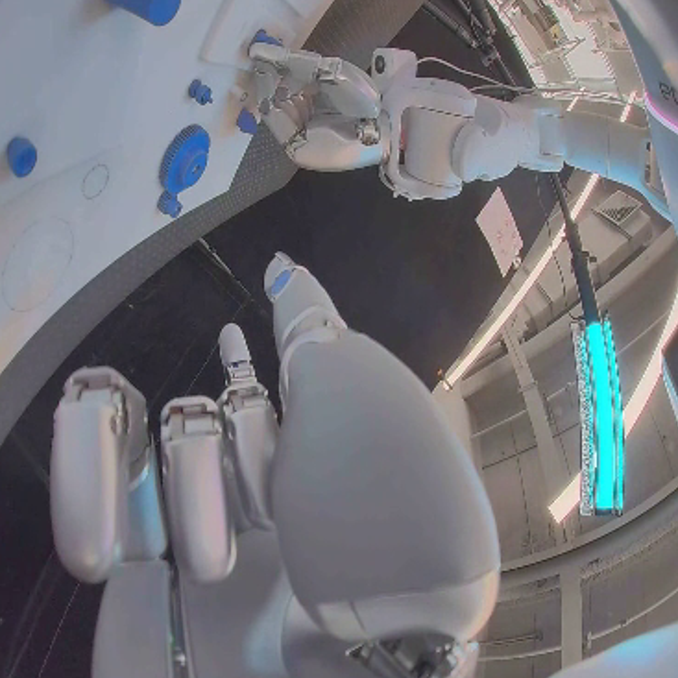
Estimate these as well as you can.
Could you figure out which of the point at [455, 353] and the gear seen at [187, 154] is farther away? The point at [455, 353].
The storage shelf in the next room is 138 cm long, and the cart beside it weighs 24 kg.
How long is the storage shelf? 138 cm
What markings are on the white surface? It has thin circle outlines drawn on it.
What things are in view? Two robot hands, a robot arm, a white surface with blue parts on it, and some glowing lights are in view.
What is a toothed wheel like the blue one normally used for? Passing on turning motion
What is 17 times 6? 17 times 6 is 102.
